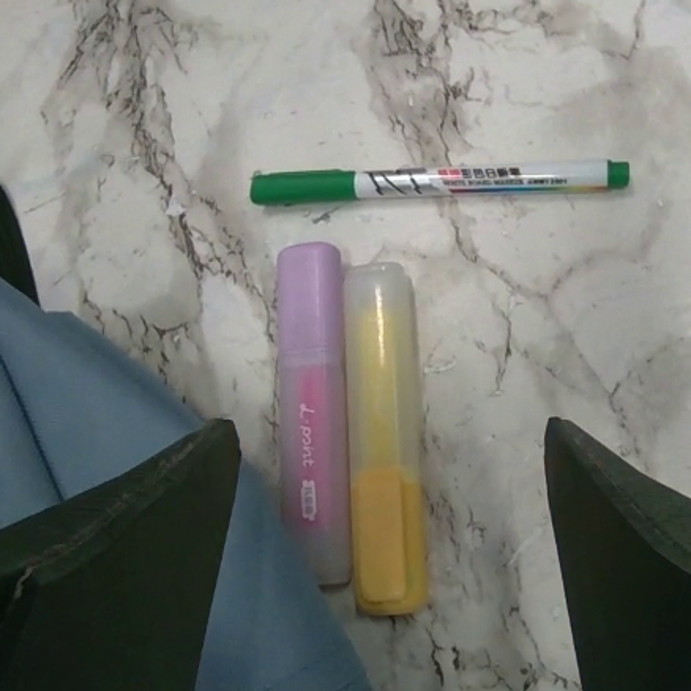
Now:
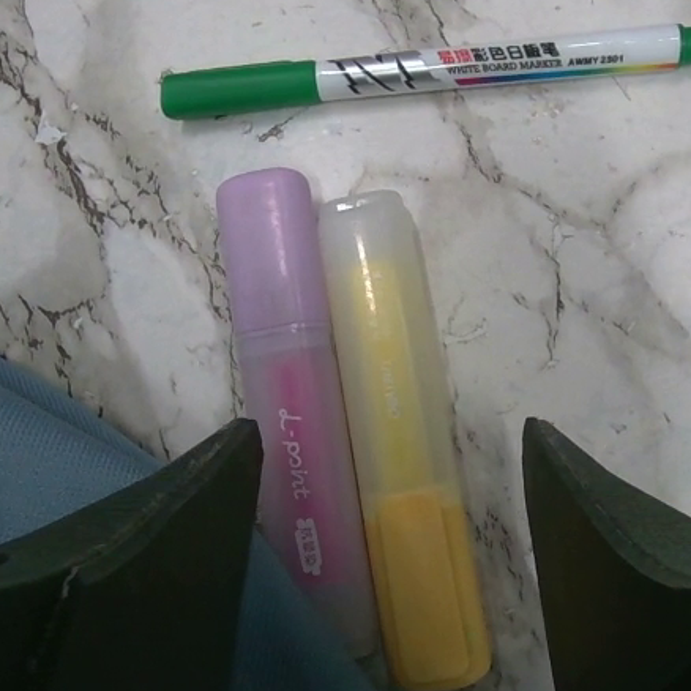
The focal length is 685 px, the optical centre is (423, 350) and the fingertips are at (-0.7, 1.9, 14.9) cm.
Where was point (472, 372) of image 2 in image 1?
[440, 394]
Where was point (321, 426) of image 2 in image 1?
[327, 419]
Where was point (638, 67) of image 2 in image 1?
[578, 187]
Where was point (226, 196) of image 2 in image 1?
[283, 258]
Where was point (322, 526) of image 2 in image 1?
[320, 486]
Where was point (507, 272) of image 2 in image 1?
[473, 325]
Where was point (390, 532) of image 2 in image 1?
[364, 497]
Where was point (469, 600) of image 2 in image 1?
[414, 550]
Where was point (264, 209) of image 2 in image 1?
[308, 269]
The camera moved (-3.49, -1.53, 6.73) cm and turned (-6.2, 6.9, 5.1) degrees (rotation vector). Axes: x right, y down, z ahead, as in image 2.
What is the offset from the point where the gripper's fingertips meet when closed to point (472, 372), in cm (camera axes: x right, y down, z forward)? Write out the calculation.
Match in image 1: (440, 394)
Lens distortion: small
With the camera's turn undone = (440, 394) rotated by (6.2, -6.9, -5.1) degrees = (358, 322)
Shift in x = 358 - 472 = -114 px
Pixels from centre = 358 - 423 = -65 px
Depth = (focal length * move right - pixels from centre * move ahead) / shift = (685 * (-3.49) - (-65) * 6.73) / (-114) = (-2390.65 - (-437.45)) / (-114) = -1953.2 / (-114) = 17.1 cm
Right of the camera = (x - centre x) * depth / focal length = (472 - 423) * 17.1 / 685 = 1.2 cm
Down from the camera = (y - centre y) * depth / focal length = (372 - 350) * 17.1 / 685 = 0.5 cm
Offset = (right, down, depth) - fingertips = (1.2, 0.5, 17.1) - (-0.7, 1.9, 14.9) = (1.9, -1.4, 2.2) cm
Is that point where the fingertips would close? no
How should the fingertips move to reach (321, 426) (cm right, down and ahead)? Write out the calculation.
Match in image 1: (327, 419)
Lens distortion: small
With the camera's turn undone = (327, 419) rotated by (6.2, -6.9, -5.1) degrees = (245, 358)
Shift in x = 245 - 321 = -76 px
Pixels from centre = 245 - 423 = -178 px
Depth = (focal length * move right - pixels from centre * move ahead) / shift = (685 * (-3.49) - (-178) * 6.73) / (-76) = (-2390.65 - (-1197.94)) / (-76) = -1192.71 / (-76) = 15.7 cm
Right of the camera = (x - centre x) * depth / focal length = (321 - 423) * 15.7 / 685 = -2.3 cm
Down from the camera = (y - centre y) * depth / focal length = (426 - 350) * 15.7 / 685 = 1.7 cm
Offset = (right, down, depth) - fingertips = (-2.3, 1.7, 15.7) - (-0.7, 1.9, 14.9) = (-1.6, -0.2, 0.8) cm
Is that point where the fingertips would close? maybe
